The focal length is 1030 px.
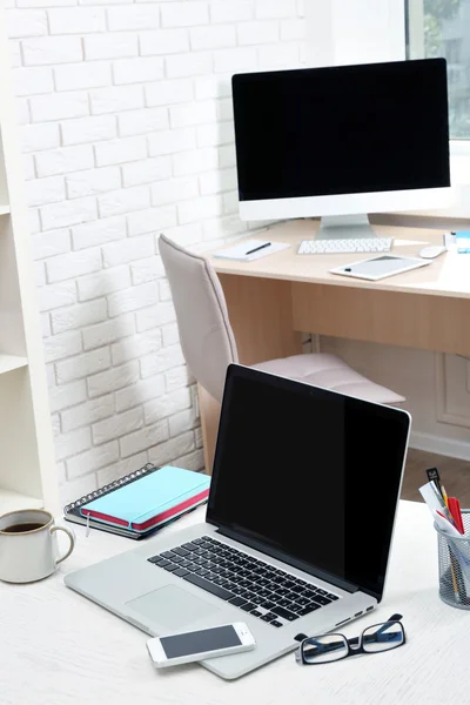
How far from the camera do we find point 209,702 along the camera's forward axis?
114cm

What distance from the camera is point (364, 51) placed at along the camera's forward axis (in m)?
3.58

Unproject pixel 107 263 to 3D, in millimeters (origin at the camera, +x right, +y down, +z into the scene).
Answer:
(-371, -258, 3010)

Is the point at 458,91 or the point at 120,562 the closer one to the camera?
the point at 120,562

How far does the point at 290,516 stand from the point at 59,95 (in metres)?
1.73

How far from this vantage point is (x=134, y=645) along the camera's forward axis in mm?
1267

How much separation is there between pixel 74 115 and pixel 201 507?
1.52m

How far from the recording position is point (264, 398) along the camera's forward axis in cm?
148

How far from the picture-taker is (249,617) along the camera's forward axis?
1292mm

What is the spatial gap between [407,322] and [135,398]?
919 millimetres

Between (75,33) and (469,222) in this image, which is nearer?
(75,33)

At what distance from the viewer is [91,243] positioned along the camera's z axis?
294 cm

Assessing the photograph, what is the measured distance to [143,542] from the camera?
156 cm

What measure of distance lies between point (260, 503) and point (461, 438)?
7.29 feet

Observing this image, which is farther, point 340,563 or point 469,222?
point 469,222

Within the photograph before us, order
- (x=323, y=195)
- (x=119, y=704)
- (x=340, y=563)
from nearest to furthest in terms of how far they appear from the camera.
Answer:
(x=119, y=704) < (x=340, y=563) < (x=323, y=195)

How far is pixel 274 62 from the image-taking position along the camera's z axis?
3459 millimetres

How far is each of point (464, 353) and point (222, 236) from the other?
2.85 feet

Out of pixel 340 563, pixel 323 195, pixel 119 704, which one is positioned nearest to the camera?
pixel 119 704

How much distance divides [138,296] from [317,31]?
1.16 m

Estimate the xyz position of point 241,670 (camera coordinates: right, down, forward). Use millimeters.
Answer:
(7, 364, 1183)

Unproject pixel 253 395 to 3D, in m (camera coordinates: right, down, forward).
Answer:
(0.03, 0.06, 1.50)

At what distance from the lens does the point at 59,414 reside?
2951 millimetres
